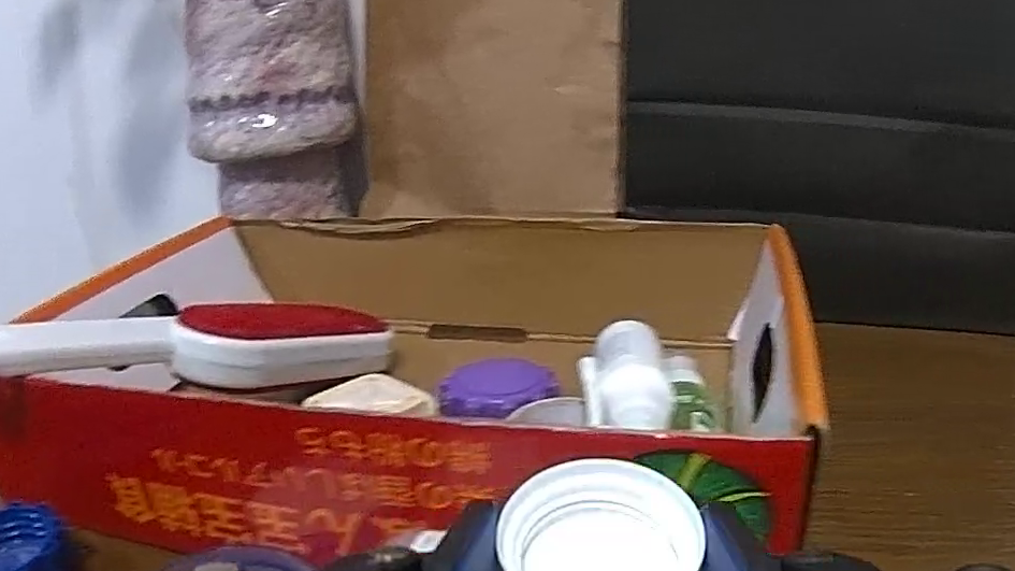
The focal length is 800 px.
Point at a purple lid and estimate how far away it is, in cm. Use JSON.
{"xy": [482, 387], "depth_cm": 34.7}
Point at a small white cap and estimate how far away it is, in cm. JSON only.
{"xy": [602, 542], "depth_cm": 14.0}
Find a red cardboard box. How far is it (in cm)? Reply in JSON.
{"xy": [130, 455], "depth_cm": 23.8}
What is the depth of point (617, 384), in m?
0.274
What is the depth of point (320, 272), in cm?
45.5
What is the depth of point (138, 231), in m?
0.718
